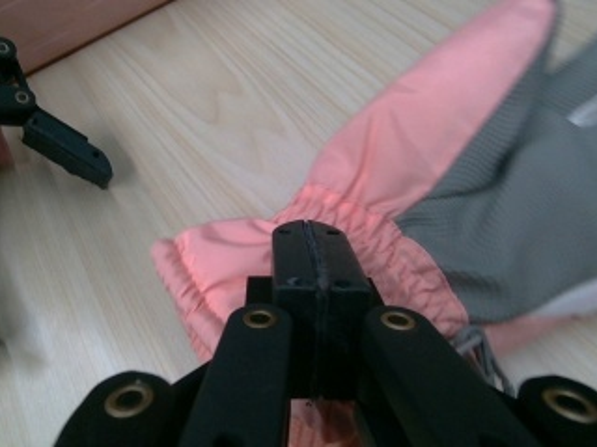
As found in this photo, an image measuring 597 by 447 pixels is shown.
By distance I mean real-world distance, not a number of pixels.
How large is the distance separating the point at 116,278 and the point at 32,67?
15.8 centimetres

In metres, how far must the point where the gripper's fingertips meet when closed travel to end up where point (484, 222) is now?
0.068

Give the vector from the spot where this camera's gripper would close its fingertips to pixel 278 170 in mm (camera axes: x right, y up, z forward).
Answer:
(-9, 31, 74)

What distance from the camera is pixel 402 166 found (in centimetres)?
14.8

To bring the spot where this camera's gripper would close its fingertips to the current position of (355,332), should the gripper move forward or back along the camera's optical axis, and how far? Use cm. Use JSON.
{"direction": "back", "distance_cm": 3.3}

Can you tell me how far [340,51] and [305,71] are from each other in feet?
0.078

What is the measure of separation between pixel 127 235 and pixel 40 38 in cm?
14.0

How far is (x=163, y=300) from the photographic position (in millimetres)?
160

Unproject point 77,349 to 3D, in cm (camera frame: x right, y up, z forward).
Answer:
(-8.7, -5.0, 15.3)

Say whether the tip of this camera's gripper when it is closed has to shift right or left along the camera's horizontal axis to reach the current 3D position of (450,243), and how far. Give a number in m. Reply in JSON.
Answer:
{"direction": "right", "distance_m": 0.050}

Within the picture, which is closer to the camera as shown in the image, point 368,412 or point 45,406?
point 368,412

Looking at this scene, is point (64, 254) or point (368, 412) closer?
point (368, 412)

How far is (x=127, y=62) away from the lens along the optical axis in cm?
23.7

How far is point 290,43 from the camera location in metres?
0.230

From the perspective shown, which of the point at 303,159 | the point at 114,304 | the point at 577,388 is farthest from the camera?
the point at 303,159

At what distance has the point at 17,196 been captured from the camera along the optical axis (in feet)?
0.635

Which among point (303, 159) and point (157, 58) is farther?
point (157, 58)

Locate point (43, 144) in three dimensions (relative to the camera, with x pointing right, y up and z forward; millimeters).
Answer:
(-112, 35, 168)

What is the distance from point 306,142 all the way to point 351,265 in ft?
0.377

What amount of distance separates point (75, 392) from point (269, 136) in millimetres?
137

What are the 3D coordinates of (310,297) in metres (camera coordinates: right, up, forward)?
(0.002, -0.014, 0.079)

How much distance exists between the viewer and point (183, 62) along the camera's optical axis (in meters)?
0.231

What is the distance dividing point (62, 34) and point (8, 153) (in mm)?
83

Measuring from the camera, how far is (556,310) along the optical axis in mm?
124

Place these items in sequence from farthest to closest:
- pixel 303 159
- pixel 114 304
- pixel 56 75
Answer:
pixel 56 75, pixel 303 159, pixel 114 304

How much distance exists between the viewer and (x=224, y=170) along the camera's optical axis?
19.0cm

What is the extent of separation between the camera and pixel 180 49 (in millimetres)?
238
